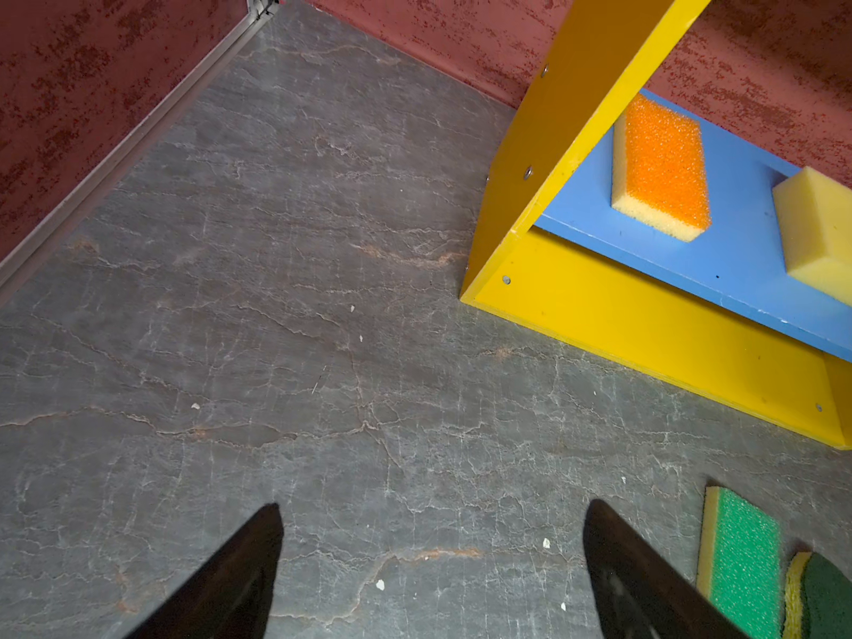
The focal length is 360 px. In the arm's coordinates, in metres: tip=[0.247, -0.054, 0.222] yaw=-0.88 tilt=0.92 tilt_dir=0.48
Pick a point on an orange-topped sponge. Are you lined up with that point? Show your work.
Orange-topped sponge: at (658, 194)
Going straight down, the gripper lands at: (356, 505)
Error right in the image ~ 0.186 m
Error up in the image ~ 0.191 m
Image right, in the arm's axes = (cos(yaw), sin(yaw)) = (cos(-0.88), sin(-0.88)) = (0.637, -0.771)
Image up, in the arm's axes = (-sin(yaw), cos(yaw)) = (0.771, 0.637)
Move = error right * image right + error up * image up = 0.186 * (0.637, -0.771) + 0.191 * (0.771, 0.637) = (0.266, -0.022) m
New position = tip + move = (0.247, -0.054) + (0.266, -0.022) = (0.513, -0.076) m
Length of the move = sqrt(0.266**2 + (-0.022)**2) = 0.267 m
Lined up (within 0.02 m)? 0.267 >= 0.02, so no
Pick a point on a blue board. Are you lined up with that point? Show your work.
Blue board: at (758, 294)
Going straight down, the gripper lands at: (356, 505)
Error right in the image ~ 0.287 m
Error up in the image ~ 0.139 m
Image right, in the arm's axes = (cos(yaw), sin(yaw)) = (cos(-0.88), sin(-0.88)) = (0.637, -0.771)
Image up, in the arm's axes = (-sin(yaw), cos(yaw)) = (0.771, 0.637)
Move = error right * image right + error up * image up = 0.287 * (0.637, -0.771) + 0.139 * (0.771, 0.637) = (0.290, -0.133) m
New position = tip + move = (0.247, -0.054) + (0.290, -0.133) = (0.537, -0.187) m
Length of the move = sqrt(0.290**2 + (-0.133)**2) = 0.319 m
Lined up (within 0.02 m)? 0.319 >= 0.02, so no
